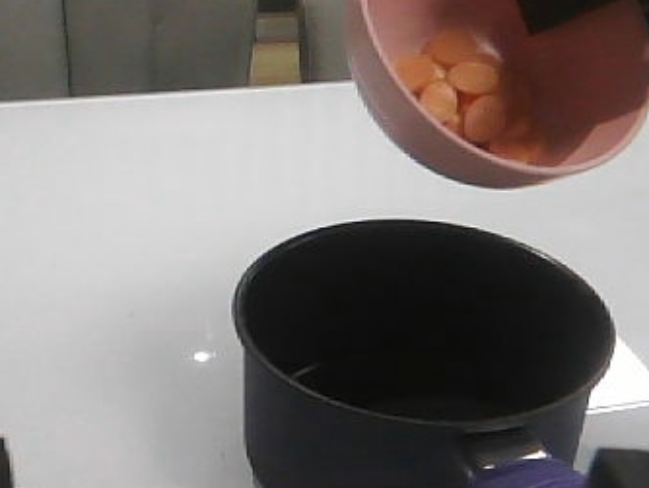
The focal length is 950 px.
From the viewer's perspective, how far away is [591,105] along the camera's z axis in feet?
1.33

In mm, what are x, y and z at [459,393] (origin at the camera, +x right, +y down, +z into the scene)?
(72, 79, 505)

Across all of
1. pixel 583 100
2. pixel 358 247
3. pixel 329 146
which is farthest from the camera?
pixel 329 146

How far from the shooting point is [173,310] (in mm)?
577

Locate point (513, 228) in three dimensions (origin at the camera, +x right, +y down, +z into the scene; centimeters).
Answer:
(13.6, -1.1, 69.2)

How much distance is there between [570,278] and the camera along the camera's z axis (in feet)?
1.47

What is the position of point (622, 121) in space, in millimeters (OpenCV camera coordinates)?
(118, -48, 385)

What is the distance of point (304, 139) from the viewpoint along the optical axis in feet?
2.69

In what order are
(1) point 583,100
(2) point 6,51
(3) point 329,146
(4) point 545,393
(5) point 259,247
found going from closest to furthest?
(1) point 583,100, (4) point 545,393, (5) point 259,247, (3) point 329,146, (2) point 6,51

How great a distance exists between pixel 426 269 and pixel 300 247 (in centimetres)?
6.7

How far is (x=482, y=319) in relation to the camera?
0.49m

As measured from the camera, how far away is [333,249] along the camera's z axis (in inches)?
19.41

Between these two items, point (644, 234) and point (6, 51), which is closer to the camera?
point (644, 234)

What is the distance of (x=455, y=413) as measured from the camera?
0.49 meters

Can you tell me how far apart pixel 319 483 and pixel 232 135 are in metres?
0.47

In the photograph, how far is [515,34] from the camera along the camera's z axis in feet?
1.40

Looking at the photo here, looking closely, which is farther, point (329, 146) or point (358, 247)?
point (329, 146)

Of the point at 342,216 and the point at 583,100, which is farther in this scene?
the point at 342,216

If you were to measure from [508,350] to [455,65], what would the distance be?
0.491 feet

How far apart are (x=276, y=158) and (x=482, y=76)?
0.38 meters

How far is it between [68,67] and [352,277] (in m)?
0.93

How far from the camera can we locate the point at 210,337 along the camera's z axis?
55.3 cm

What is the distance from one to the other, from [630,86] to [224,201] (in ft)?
1.23
